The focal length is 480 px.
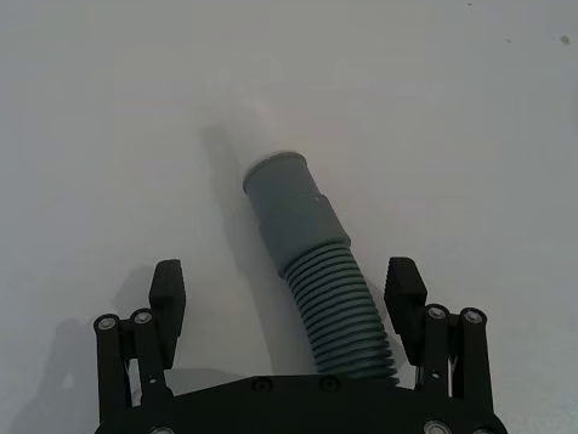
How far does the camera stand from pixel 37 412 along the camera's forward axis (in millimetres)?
139

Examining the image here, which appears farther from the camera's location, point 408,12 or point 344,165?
point 408,12

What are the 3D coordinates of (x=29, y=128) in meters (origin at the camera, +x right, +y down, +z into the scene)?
(-0.102, -0.035, 0.183)

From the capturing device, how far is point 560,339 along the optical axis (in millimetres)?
177

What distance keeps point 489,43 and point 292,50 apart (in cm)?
10.5

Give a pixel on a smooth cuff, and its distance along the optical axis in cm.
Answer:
(288,186), 15.8 cm

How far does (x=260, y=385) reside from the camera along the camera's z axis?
0.108 metres

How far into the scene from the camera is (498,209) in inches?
7.82

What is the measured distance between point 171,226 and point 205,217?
13 millimetres

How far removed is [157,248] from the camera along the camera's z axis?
171 mm

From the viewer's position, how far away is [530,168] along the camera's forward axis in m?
0.213

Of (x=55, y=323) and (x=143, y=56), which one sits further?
(x=143, y=56)

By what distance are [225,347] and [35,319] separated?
0.062m

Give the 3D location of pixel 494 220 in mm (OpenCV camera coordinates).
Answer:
(83, 2, 195)

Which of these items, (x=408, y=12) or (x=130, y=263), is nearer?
(x=130, y=263)

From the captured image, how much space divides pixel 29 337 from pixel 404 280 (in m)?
0.122

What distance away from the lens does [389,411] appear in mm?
103

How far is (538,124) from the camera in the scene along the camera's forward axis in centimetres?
22.7
